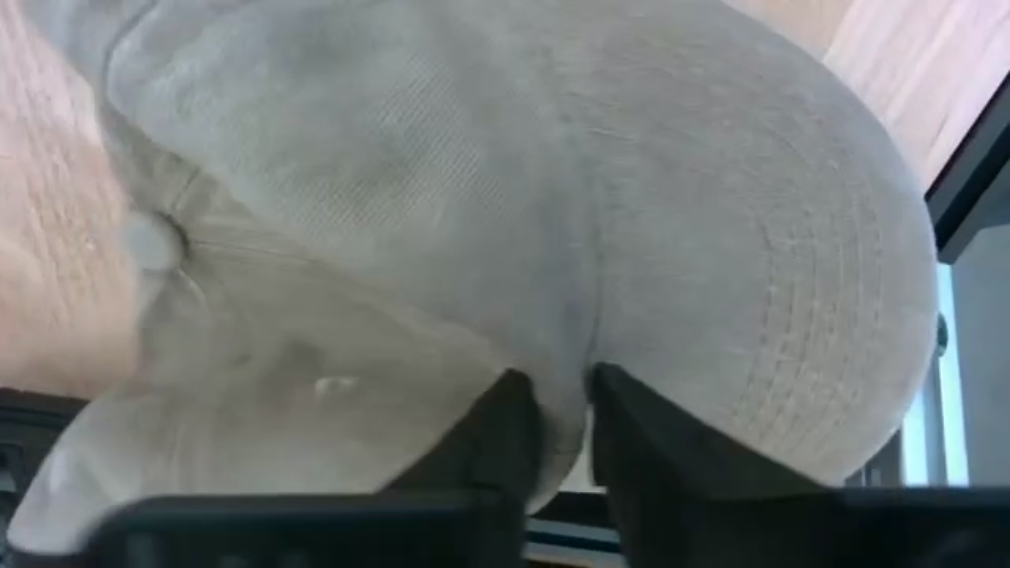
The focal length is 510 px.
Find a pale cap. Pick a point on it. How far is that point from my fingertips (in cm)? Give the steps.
Where the fingertips would meet: at (556, 378), depth ≈ 11.0 cm
Pale cap: at (523, 221), depth ≈ 10.6 cm
Ahead = object depth − fingertip depth = 10.6 − 11.0 = -0.4 cm
Right of the fingertips ≈ -0.7 cm
Down from the fingertips ≈ -3.3 cm
Distance = √(ahead² + right² + down²) = √((-0.4)² + (-0.7)² + (-3.3)²) = 3.4 cm
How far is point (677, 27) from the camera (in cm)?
9.4
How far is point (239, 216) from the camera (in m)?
0.128
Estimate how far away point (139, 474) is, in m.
0.133
